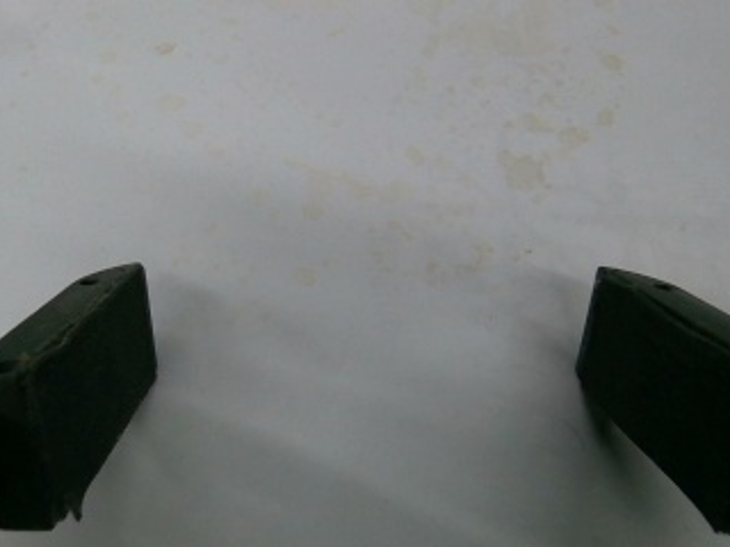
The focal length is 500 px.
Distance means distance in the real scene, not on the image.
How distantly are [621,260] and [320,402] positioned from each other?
0.075m

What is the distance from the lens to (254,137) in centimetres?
12.4

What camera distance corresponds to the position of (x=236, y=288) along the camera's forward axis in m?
0.105

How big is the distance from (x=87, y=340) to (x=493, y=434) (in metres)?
0.074

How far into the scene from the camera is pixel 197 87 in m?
0.130

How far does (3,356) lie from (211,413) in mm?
45

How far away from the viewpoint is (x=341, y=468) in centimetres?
9.2

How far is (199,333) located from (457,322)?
0.177ft

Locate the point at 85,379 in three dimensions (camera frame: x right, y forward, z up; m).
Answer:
(-0.037, 0.063, -0.014)

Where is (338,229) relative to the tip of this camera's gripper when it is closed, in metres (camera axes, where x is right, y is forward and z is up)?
(-0.006, 0.001, 0.017)

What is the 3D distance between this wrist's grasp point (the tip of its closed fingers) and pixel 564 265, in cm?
4.6

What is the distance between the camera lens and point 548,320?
10.9 cm

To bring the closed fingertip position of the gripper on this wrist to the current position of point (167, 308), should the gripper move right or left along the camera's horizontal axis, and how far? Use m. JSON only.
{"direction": "left", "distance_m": 0.041}

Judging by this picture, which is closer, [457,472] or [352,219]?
[457,472]

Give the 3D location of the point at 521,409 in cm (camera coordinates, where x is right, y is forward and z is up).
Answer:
(3.0, 10.0, -2.7)

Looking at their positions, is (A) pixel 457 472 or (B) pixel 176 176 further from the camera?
(B) pixel 176 176

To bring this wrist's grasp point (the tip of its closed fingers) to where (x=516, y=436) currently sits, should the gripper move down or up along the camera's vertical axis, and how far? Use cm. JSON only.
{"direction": "down", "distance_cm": 2.5}

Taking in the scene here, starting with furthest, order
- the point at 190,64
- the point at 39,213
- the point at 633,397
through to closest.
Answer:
the point at 190,64, the point at 39,213, the point at 633,397

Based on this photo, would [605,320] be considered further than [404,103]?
No

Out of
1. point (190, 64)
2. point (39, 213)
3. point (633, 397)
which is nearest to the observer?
point (633, 397)

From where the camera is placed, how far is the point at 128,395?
2.99 inches

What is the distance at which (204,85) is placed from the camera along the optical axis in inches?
5.12

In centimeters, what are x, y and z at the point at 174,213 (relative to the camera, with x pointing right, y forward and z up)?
(-4.4, 11.2, 1.4)

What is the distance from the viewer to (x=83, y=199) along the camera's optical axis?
11.2cm

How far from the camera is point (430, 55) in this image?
0.466 feet

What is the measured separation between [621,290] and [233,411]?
72 millimetres
